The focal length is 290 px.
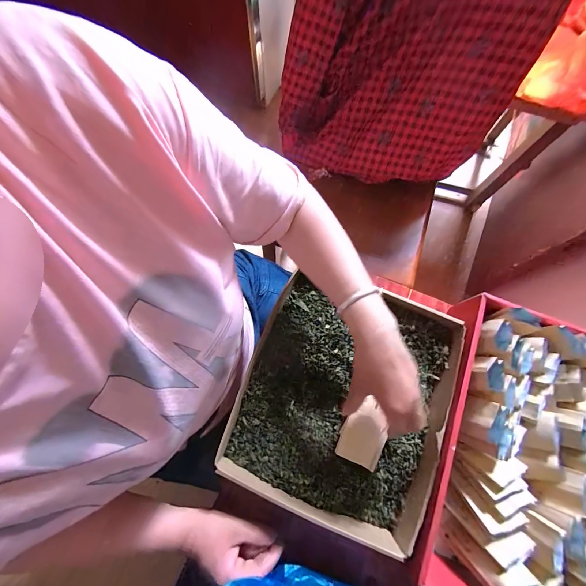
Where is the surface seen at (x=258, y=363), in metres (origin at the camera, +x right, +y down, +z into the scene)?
(-0.051, 0.105, 0.424)

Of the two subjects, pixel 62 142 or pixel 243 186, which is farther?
pixel 243 186

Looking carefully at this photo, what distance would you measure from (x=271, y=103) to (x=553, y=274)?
1.541 meters

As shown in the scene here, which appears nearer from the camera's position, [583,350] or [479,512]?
[479,512]

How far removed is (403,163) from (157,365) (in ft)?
2.291

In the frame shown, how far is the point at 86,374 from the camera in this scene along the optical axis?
20.3 cm

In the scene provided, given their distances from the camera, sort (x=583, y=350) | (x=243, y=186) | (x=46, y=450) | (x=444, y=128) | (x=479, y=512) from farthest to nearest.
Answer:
(x=444, y=128) → (x=583, y=350) → (x=479, y=512) → (x=243, y=186) → (x=46, y=450)

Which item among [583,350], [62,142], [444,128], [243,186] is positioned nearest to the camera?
[62,142]

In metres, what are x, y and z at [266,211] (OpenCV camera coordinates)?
(-0.028, -0.086, 0.302)

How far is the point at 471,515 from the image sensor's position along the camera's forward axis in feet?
1.289

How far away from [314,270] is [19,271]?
284 mm

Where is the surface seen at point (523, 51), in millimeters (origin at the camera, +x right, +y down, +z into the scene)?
(434, -454, 537)

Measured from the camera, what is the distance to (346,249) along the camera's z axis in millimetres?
352

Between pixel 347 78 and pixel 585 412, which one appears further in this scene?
pixel 347 78

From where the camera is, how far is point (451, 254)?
49.34 inches

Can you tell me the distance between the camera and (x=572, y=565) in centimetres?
34.3

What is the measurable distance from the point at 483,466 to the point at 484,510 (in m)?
0.054

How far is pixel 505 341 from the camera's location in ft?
1.327

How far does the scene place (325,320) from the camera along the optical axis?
0.456 meters

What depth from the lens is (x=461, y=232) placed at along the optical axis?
1.263 m

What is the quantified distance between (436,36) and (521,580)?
0.877m

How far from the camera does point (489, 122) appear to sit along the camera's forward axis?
0.627 metres

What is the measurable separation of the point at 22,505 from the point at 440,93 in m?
0.877
